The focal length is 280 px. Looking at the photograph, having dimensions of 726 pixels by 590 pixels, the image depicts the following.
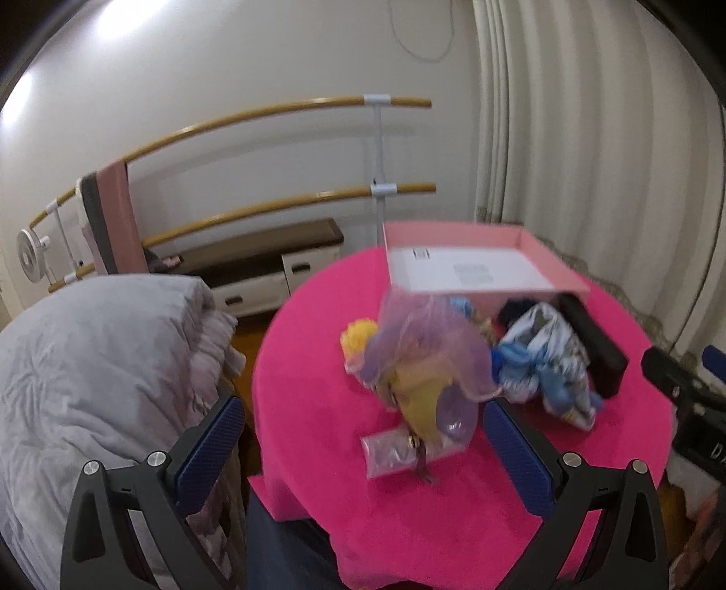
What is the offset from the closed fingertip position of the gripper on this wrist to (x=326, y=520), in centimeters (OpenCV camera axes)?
(-3.2, 13.4, 6.1)

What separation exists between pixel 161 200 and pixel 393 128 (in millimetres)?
1534

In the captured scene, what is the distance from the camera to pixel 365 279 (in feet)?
1.62

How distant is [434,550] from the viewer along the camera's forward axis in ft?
0.54

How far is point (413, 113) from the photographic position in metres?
1.43

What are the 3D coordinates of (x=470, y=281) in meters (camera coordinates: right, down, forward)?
(0.187, -0.067, 0.473)

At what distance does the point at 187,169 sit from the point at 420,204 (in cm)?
157.4

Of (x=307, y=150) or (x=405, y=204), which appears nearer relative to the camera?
(x=307, y=150)

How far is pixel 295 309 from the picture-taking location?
43.4 cm

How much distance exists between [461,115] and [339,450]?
2.07 meters

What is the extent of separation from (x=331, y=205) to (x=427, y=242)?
1.30 m

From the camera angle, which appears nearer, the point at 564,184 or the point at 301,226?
the point at 564,184

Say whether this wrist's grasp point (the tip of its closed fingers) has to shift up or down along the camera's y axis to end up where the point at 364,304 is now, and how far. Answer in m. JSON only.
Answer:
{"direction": "up", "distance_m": 0.057}

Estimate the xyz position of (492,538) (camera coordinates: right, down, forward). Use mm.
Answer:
(107, 184, 164)

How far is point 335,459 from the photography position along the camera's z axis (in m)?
0.24

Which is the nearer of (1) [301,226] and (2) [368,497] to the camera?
(2) [368,497]

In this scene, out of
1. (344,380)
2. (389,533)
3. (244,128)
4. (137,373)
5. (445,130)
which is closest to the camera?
(389,533)

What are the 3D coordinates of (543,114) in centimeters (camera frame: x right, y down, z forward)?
(90.3, -102.9, 91.9)

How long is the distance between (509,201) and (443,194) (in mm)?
552

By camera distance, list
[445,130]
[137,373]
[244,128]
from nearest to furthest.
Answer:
[137,373], [244,128], [445,130]

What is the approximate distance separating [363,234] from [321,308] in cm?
156.3

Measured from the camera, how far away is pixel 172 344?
0.47 meters

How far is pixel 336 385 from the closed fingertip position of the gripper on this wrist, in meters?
0.19

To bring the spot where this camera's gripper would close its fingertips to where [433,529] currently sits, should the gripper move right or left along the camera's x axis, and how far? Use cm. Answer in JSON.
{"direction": "right", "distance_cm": 5.7}

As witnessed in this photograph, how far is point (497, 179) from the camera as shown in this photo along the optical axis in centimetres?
139.8

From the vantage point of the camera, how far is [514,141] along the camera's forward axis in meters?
1.19

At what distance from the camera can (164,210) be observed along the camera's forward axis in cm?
136.7
